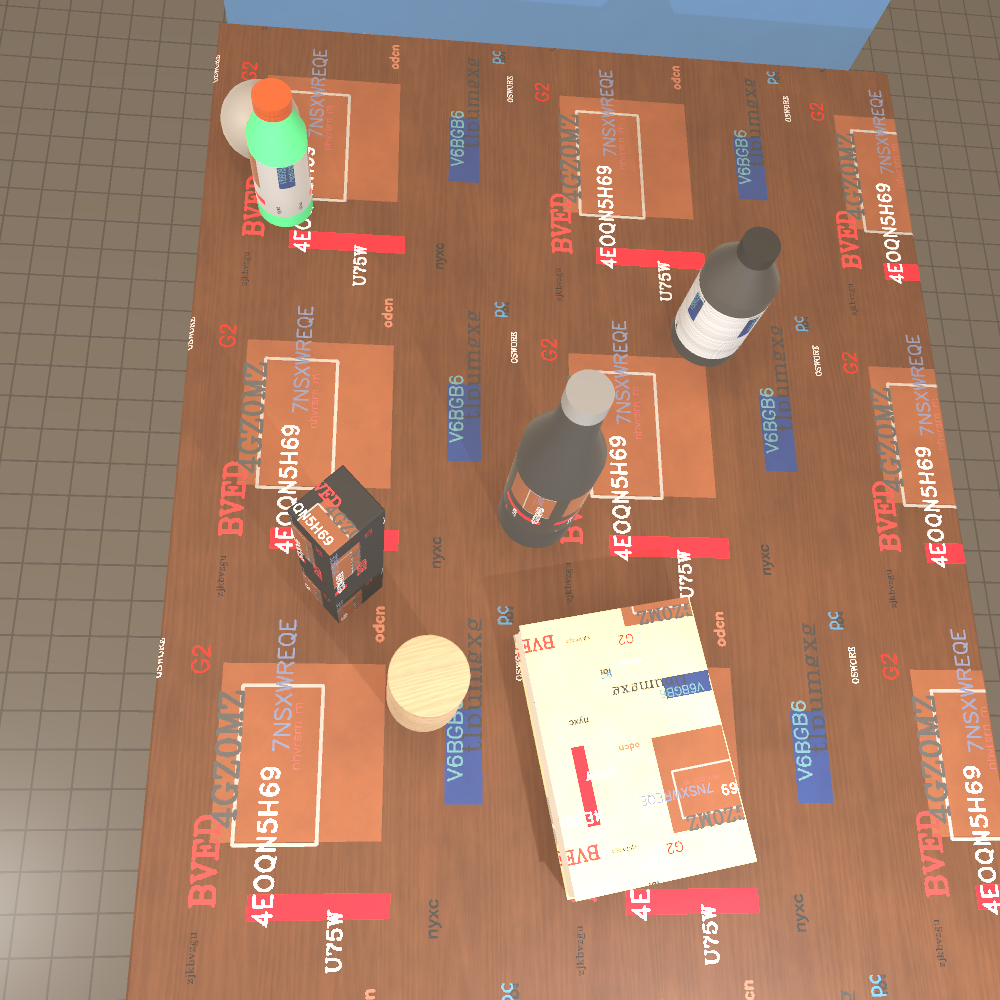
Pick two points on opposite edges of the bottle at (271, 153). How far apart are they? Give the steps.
True size ≈ 4.5 cm
Edges: (250, 157), (307, 147)
Size in the image = sqrt((307 - 250)^2 + (157 - 147)^2) = 58 px
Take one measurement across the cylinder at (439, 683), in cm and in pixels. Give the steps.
True size ≈ 5.5 cm
Edges: (387, 683), (469, 683)
Size in the image = 469 - 387 = 82 px
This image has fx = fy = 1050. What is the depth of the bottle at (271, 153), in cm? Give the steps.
Depth = focal length * true size / size in the image = 1050 * 4.5 / 58 = 81.5 cm
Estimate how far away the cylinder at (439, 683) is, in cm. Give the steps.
Depth = focal length * true size / size in the image = 1050 * 5.5 / 82 = 70.4 cm
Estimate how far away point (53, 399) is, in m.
1.635
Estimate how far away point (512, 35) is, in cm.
110.6
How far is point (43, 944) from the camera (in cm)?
139.0
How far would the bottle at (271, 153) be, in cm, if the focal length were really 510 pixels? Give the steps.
Depth = focal length * true size / size in the image = 510 * 4.5 / 58 = 39.6 cm
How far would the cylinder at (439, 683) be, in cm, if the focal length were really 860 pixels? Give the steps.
Depth = focal length * true size / size in the image = 860 * 5.5 / 82 = 57.7 cm
